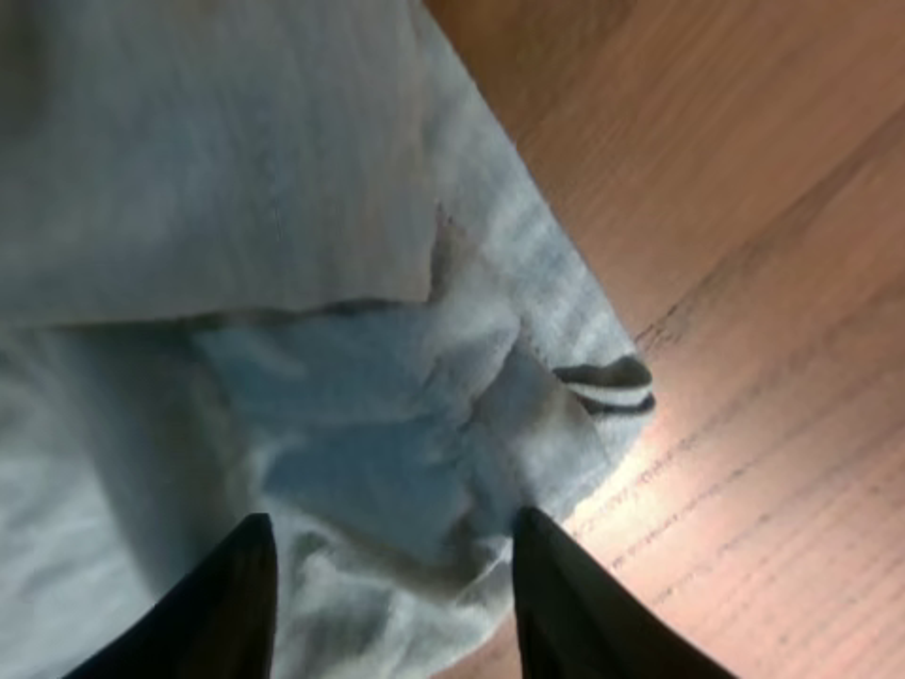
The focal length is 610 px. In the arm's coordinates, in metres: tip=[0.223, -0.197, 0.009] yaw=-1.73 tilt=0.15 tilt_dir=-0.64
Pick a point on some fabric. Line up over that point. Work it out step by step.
Fabric: at (381, 415)
Where the gripper would land: (382, 495)
Offset right in the image ≈ -0.001 m
Offset up in the image ≈ 0.016 m
Image right, in the arm's axes = (cos(yaw), sin(yaw)) = (cos(-1.73), sin(-1.73)) = (-0.159, -0.987)
Image up, in the arm's axes = (-sin(yaw), cos(yaw)) = (0.987, -0.159)
Move = offset right × image right + offset up × image up = -0.001 × (-0.159, -0.987) + 0.016 × (0.987, -0.159) = (0.016, -0.002) m
Goal = tip + move = (0.223, -0.197) + (0.016, -0.002) = (0.239, -0.199) m
Distance to move = √(0.016² + (-0.002)²) = 0.016 m
Already lined up (within 0.02 m)? 0.016 < 0.02, so yes
